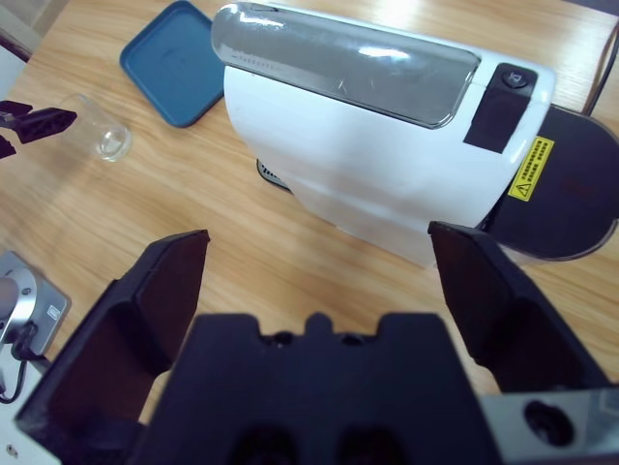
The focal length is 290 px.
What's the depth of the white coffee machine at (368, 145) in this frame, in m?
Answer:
Roughly 0.173 metres from the viewpoint.
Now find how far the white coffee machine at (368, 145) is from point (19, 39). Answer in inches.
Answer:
I get 43.1 inches.
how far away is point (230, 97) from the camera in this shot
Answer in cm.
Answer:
19.9 centimetres or so.
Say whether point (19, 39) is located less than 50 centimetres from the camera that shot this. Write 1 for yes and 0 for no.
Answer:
0
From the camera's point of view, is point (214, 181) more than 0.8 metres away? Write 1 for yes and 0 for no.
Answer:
0
